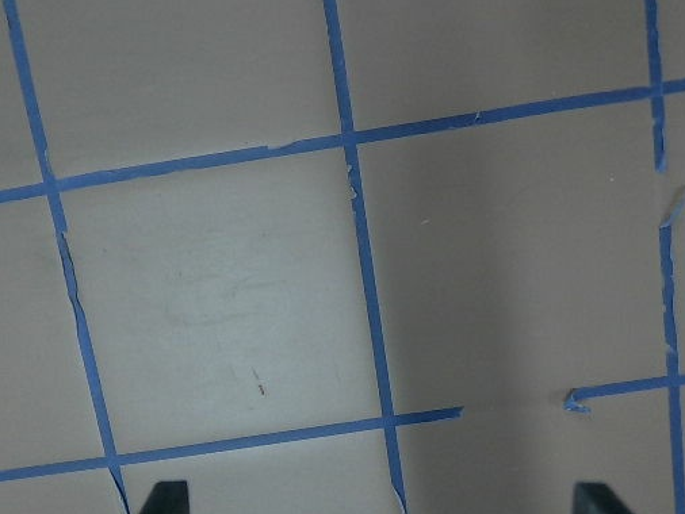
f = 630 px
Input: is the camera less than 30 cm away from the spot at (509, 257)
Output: No.
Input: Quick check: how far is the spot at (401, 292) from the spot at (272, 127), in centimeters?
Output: Close to 16.7 cm.
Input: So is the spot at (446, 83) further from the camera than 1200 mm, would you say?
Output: No.
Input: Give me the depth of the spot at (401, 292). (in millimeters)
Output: The camera is 514 mm from the spot at (401, 292).
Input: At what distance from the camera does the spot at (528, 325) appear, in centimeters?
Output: I'd say 52.1 cm.
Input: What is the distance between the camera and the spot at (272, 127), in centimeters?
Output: It's about 49.2 cm away.
